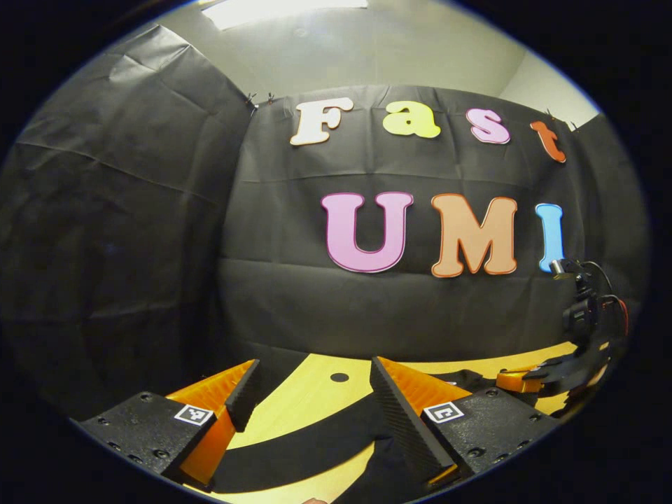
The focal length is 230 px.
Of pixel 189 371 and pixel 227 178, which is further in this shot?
pixel 227 178

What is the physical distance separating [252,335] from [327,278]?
382mm

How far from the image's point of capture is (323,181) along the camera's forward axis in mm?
778

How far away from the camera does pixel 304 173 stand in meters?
0.803

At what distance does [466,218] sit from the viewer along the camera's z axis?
62.3 centimetres

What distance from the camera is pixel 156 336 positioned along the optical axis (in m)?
0.412

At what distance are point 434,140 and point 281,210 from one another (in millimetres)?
672

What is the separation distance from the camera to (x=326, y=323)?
2.300 feet

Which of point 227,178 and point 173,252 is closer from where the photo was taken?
point 173,252

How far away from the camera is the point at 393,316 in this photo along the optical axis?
66.6cm

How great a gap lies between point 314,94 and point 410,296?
1132 mm

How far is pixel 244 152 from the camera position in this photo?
87.9 cm

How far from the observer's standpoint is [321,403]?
1.286 feet

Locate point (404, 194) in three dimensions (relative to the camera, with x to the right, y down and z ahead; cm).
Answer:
(22.9, -21.6, 68.9)

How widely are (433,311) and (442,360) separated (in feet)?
0.698

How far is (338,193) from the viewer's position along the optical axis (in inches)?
29.77

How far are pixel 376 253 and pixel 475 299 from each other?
383 millimetres

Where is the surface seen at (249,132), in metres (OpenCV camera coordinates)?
(-0.415, -0.682, 0.896)

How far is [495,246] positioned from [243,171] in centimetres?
104.3

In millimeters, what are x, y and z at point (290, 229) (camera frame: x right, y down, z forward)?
(-164, -94, 782)
